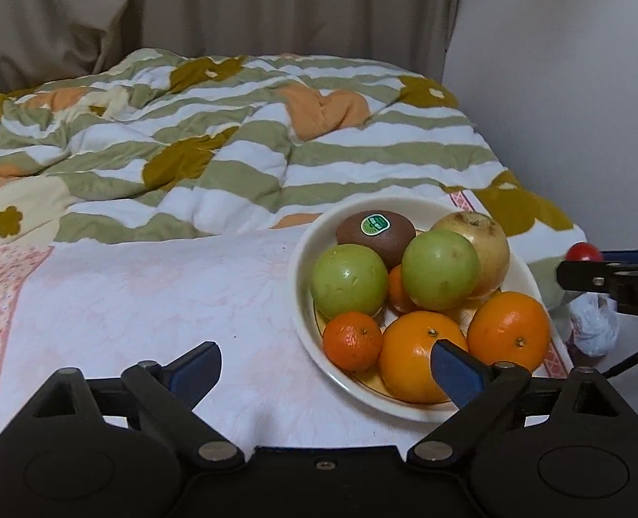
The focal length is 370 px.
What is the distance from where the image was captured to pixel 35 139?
0.67 meters

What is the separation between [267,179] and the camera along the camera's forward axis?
62.8 cm

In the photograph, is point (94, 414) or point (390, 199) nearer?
point (94, 414)

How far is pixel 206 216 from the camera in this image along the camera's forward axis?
54.0 cm

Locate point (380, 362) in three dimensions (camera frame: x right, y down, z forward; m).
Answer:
(0.038, 0.064, 0.220)

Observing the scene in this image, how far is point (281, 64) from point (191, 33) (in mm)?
407

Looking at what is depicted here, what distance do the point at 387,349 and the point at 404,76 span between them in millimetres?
1017

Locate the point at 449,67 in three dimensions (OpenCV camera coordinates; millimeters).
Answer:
(464, -693, 1130)

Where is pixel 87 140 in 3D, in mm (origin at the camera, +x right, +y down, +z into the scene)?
(-533, -273, 691)

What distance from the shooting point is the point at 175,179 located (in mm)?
644

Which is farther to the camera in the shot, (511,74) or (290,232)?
(511,74)

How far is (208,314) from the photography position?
268mm

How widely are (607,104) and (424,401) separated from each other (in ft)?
2.54

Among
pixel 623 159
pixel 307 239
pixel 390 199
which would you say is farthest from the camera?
pixel 623 159

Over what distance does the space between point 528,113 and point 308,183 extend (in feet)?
2.12

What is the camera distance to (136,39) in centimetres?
100.6

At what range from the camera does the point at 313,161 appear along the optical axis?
72.5 centimetres

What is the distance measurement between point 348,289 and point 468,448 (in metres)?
0.18

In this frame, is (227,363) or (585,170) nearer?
(227,363)

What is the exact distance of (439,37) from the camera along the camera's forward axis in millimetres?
1088

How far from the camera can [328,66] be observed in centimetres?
104.1

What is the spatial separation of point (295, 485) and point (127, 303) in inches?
10.25

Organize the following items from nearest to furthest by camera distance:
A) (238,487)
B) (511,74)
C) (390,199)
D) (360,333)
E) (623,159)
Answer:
(238,487) < (360,333) < (390,199) < (623,159) < (511,74)
